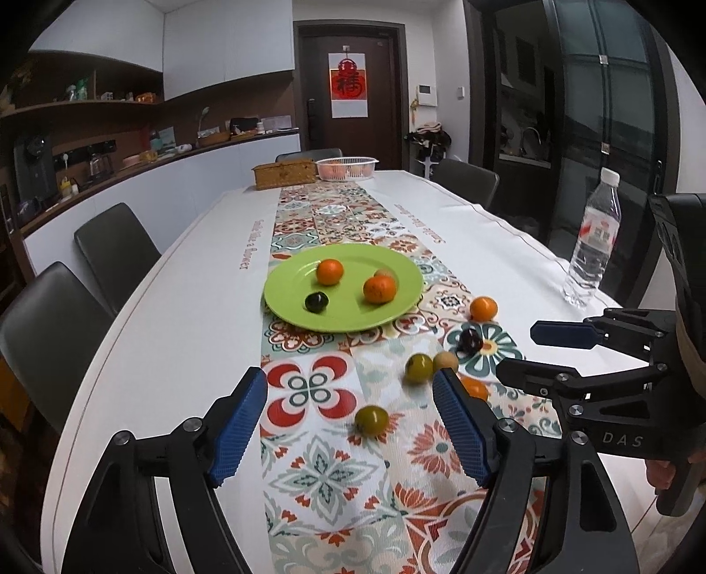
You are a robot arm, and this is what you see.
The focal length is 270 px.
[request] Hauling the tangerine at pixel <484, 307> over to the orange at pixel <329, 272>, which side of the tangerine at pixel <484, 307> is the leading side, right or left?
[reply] left
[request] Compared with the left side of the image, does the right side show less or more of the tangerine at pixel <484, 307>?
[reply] more
